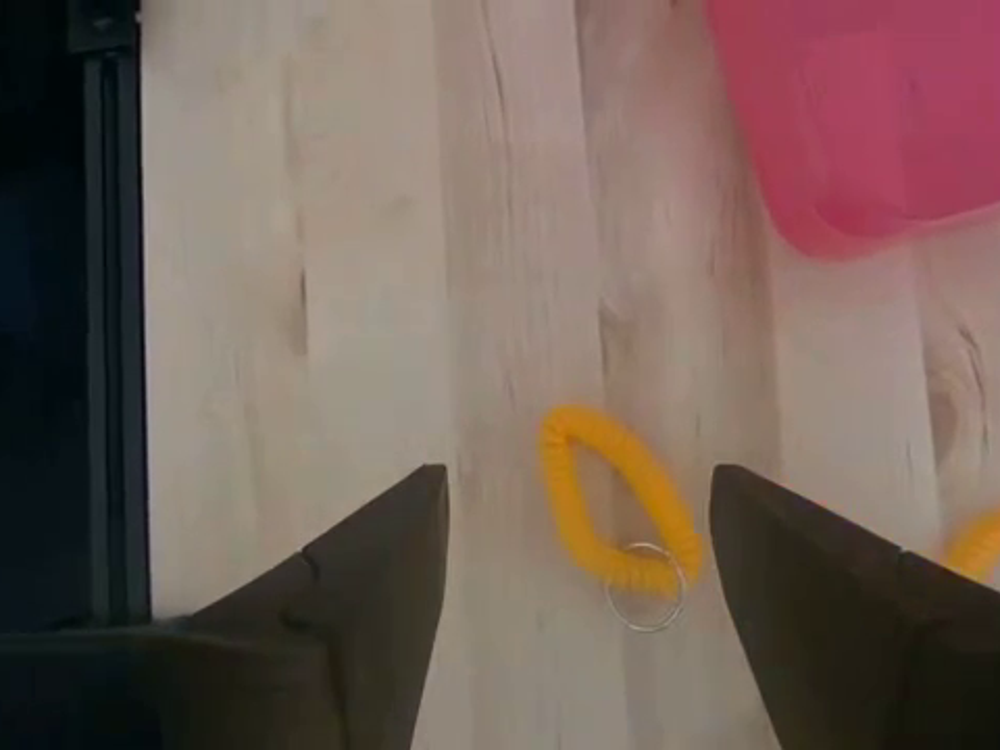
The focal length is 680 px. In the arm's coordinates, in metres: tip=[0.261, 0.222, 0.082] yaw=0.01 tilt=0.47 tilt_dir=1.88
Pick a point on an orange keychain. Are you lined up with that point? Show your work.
Orange keychain: pixel (615, 501)
Spot straight below the gripper: (602, 470)
Error right in the image ≈ 0.004 m
Error up in the image ≈ -0.009 m
Image right, in the arm's axes = (cos(yaw), sin(yaw)) = (cos(0.01), sin(0.01)) = (1.000, 0.010)
Image up, in the arm's axes = (-sin(yaw), cos(yaw)) = (-0.010, 1.000)
Move = error right × image right + error up × image up = 0.004 × (1.000, 0.010) + (-0.009) × (-0.010, 1.000) = (0.004, -0.009) m
New position = tip + move = (0.261, 0.222) + (0.004, -0.009) = (0.265, 0.213) m
Length of the move = √(0.004² + (-0.009)²) = 0.010 m
Lined up (within 0.02 m)? 0.010 < 0.02, so yes
